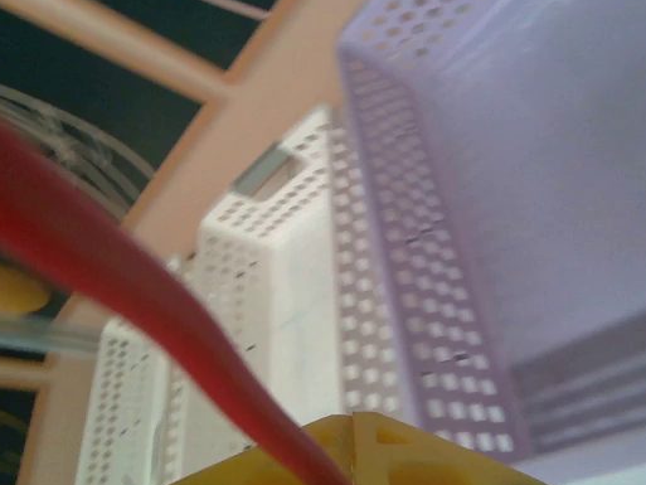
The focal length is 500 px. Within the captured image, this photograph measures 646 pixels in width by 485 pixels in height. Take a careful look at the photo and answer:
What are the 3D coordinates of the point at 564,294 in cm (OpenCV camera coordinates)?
(13.1, 2.8, 26.4)

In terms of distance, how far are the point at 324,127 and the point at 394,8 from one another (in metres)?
0.101

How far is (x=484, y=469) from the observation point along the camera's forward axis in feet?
0.219

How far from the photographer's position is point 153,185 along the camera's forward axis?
24.04 inches

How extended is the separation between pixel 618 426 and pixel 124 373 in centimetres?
63.1

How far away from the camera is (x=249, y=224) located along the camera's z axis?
50.9 cm

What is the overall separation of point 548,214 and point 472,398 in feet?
0.382

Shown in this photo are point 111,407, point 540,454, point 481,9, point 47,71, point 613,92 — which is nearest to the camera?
point 540,454

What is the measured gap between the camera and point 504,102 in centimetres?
33.7

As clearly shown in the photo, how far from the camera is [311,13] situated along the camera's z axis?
1.458 feet

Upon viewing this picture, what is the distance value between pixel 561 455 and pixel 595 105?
19.4cm

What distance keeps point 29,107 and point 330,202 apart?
361mm

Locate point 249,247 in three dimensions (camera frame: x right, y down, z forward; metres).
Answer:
(-0.076, 0.006, 0.525)

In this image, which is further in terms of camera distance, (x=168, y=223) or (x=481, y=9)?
(x=168, y=223)

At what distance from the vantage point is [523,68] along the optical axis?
0.332 metres

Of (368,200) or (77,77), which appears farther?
(77,77)

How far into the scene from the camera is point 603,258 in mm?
252

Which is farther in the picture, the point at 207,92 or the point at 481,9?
the point at 207,92

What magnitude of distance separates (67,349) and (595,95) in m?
0.895

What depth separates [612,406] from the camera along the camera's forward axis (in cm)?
22.9

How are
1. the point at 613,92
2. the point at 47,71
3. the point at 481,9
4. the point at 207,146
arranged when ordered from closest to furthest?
the point at 613,92, the point at 481,9, the point at 47,71, the point at 207,146

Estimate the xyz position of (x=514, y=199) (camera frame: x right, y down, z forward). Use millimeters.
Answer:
(120, -27, 308)

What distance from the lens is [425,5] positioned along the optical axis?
0.366 meters
